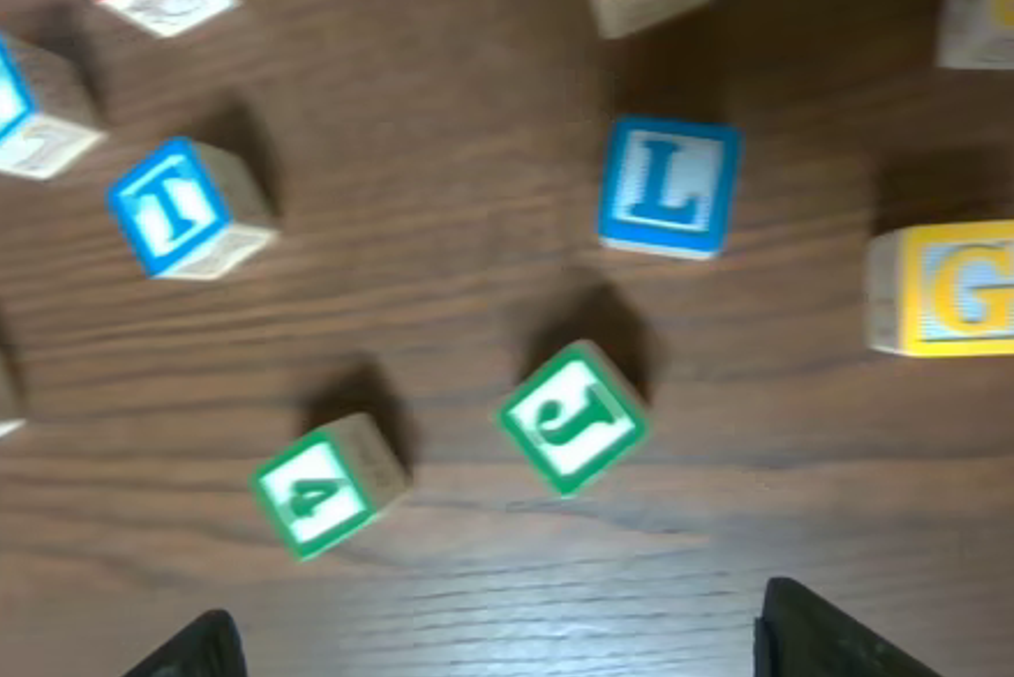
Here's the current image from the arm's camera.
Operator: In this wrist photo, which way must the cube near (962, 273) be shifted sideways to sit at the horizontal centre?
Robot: left
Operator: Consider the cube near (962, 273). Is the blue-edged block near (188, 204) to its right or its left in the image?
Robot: left
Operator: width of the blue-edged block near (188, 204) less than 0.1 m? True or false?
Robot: true
